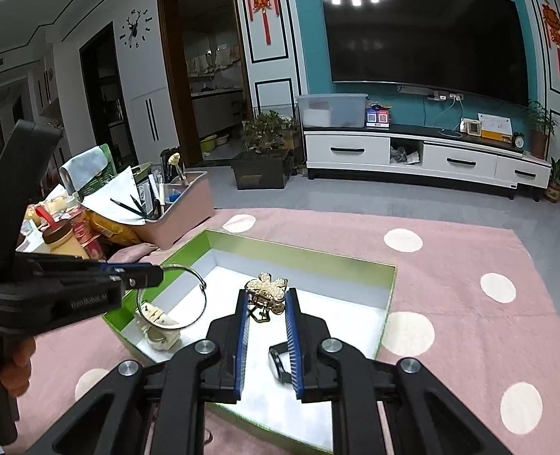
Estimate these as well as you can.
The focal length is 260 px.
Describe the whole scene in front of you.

My gripper is holding a gold ornament over a green and white box on a pink table covering with white dots, while another gripper on the left holds a ring-shaped item. A container of pens and some clutter sit at the left of the table. In the background are a white TV cabinet, a large screen on a teal wall, potted plants and doorways.

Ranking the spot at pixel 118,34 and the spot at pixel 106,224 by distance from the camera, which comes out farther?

the spot at pixel 118,34

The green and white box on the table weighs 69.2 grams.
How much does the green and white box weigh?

The green and white box weighs 69.2 grams.

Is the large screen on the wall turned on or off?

The screen is dark, so it looks turned off.

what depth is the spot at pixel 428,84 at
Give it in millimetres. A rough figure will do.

~1448 millimeters

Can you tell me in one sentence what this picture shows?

A gripper holds a gold ornament that looks like a hair clip above an open box on a pink polka-dot tablecloth, with a living room behind.

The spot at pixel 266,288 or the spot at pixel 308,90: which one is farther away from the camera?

the spot at pixel 308,90

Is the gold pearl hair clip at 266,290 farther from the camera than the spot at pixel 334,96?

no

